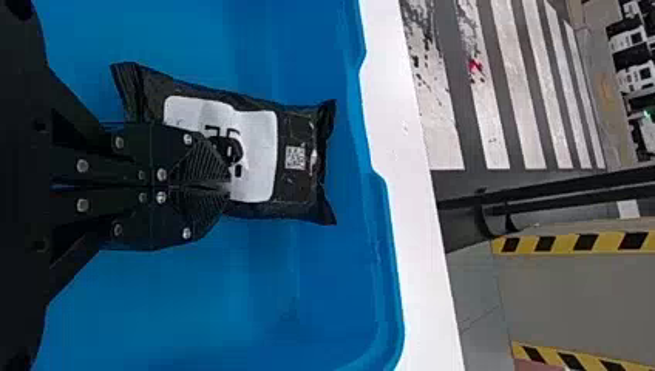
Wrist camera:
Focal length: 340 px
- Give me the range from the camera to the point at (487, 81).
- Close to 233.4 centimetres.
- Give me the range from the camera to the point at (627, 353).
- Close to 159.4 centimetres.
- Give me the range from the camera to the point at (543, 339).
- Close to 186.2 centimetres.
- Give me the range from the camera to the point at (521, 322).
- Close to 195.1 centimetres.
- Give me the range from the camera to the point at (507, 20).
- Close to 279.9 centimetres.
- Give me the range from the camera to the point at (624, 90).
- Close to 537.3 centimetres.
